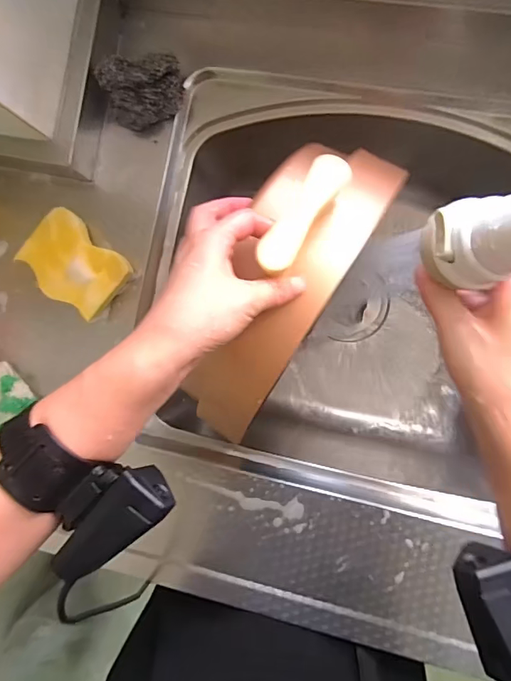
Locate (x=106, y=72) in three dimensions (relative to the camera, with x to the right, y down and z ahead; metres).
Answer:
(-0.140, -0.251, 0.433)

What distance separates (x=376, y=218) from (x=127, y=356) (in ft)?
0.651

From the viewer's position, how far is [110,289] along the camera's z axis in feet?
1.567

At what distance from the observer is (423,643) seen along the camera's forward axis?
1.517ft

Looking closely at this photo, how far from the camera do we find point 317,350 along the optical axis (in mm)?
671

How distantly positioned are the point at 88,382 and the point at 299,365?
435mm

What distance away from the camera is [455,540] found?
0.452 meters

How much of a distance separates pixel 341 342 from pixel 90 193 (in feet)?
1.227

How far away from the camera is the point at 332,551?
1.558ft

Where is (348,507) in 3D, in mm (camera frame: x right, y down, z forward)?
(88, 158, 470)

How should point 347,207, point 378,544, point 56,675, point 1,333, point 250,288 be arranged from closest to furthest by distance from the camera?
point 250,288 → point 347,207 → point 378,544 → point 1,333 → point 56,675

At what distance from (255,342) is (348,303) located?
12.12 inches

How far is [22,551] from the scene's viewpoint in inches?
10.57

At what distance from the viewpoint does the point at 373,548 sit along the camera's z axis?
0.467 metres

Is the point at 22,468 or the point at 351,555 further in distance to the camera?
the point at 351,555

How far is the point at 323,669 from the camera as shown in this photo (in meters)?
0.438

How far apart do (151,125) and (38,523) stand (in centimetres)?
39.0

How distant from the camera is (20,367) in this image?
532 millimetres

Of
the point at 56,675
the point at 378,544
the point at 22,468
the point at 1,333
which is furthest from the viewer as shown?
the point at 56,675

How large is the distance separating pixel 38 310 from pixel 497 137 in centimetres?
50.4

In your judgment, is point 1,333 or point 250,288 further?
point 1,333

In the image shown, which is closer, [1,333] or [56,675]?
[1,333]

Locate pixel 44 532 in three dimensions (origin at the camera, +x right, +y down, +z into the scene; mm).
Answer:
(-117, 106, 273)
